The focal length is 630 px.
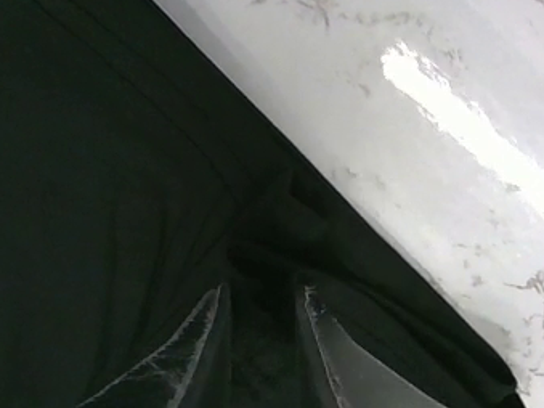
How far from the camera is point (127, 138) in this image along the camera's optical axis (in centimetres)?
17.3

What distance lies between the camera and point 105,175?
0.581 ft

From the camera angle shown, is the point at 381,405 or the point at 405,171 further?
the point at 405,171

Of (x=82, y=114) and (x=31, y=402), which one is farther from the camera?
(x=31, y=402)

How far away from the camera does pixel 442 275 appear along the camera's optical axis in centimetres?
18.2

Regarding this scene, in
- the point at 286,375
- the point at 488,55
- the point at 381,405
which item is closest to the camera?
the point at 381,405

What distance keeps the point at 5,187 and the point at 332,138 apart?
0.094m

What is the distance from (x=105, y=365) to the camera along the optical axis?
0.196m

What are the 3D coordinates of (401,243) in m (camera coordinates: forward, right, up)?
(0.180, 0.037, -0.011)

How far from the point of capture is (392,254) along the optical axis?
7.08 inches

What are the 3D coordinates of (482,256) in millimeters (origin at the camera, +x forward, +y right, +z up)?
(180, 60, -15)

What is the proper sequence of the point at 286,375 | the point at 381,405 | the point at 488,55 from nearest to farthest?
1. the point at 381,405
2. the point at 488,55
3. the point at 286,375

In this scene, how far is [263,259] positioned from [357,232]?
0.091ft

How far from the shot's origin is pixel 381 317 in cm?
18.3

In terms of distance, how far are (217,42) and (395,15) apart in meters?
0.046

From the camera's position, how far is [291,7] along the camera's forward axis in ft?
0.529

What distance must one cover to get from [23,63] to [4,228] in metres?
0.049

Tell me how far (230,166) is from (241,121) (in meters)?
0.013

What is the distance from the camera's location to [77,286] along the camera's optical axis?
0.188m

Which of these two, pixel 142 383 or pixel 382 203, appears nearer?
pixel 142 383

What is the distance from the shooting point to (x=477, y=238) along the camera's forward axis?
0.584 feet

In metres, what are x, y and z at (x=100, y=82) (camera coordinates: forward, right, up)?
(0.167, -0.046, 0.032)

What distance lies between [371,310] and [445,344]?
0.081 ft
